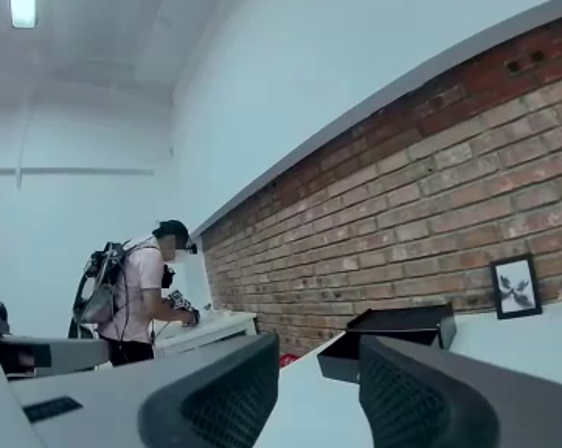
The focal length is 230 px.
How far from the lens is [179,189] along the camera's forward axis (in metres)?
2.130

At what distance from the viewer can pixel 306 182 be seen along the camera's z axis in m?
1.011

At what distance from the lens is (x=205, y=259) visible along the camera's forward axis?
210.8cm

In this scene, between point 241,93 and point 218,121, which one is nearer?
point 241,93

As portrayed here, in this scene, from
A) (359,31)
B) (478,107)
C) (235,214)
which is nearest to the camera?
(478,107)

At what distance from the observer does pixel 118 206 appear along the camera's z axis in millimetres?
1936

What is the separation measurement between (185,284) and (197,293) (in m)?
0.137

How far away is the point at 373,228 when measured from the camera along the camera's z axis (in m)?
0.756

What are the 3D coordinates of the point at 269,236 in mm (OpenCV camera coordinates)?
(-64, 67, 1260)

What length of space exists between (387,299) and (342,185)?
0.453m

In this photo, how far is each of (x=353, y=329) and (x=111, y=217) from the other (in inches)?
85.60

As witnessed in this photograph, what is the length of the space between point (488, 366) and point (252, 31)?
5.068ft

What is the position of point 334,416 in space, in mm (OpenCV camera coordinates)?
(80, 331, 324)

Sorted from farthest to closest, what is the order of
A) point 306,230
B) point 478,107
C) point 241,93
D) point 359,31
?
point 241,93, point 306,230, point 359,31, point 478,107

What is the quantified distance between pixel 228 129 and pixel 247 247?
711 mm

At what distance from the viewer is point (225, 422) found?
0.070 m

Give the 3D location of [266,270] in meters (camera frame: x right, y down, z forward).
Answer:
(-0.086, 0.261, 1.303)

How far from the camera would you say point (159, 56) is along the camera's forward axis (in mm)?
1914

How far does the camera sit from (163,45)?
1808 millimetres

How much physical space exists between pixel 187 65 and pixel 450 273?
2.728 metres

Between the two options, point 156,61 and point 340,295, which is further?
point 156,61

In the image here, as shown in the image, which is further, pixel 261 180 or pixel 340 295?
pixel 261 180

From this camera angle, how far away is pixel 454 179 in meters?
0.532
